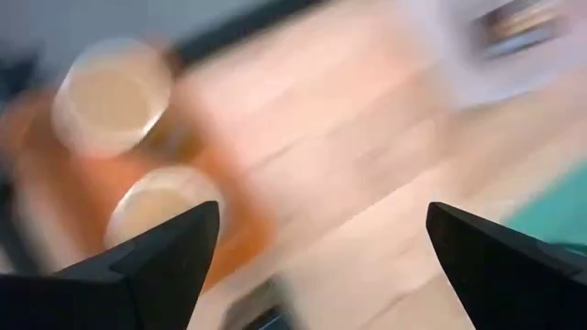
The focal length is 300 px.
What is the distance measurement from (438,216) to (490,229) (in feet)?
0.068

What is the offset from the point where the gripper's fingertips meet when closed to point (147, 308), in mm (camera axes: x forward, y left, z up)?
(-44, 43, -12)

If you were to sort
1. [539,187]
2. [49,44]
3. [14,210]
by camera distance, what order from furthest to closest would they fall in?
[539,187] → [49,44] → [14,210]

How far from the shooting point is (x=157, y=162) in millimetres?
273

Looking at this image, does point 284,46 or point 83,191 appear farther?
point 284,46

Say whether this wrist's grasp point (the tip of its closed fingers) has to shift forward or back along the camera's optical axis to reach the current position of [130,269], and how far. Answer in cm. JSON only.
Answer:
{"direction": "back", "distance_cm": 4.8}

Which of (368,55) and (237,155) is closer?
(237,155)

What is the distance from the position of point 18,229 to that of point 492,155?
1.466ft

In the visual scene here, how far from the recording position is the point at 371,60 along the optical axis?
0.304 meters

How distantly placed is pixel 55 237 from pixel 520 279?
32.9cm

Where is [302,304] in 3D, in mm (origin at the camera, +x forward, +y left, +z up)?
(277, -6, -128)

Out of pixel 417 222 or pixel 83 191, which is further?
pixel 417 222

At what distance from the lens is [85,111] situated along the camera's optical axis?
162 mm

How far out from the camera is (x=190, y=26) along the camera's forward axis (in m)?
0.285

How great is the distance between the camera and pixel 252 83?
0.947ft

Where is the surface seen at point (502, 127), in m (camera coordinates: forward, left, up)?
(0.314, -0.220, 0.043)

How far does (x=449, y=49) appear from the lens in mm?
312

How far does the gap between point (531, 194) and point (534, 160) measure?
3.7 centimetres

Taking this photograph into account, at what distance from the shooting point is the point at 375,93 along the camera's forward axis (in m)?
0.302

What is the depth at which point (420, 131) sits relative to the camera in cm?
30.4

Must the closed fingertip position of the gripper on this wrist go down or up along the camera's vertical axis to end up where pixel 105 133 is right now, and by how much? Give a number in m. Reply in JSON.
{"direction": "up", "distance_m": 0.038}

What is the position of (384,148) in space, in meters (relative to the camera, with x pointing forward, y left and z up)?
(0.298, -0.089, 0.019)

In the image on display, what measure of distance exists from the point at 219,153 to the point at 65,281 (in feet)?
0.786

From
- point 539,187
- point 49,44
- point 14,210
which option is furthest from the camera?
point 539,187

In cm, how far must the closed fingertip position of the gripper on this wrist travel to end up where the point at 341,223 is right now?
18.4

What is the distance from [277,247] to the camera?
279mm

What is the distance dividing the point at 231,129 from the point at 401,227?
0.627ft
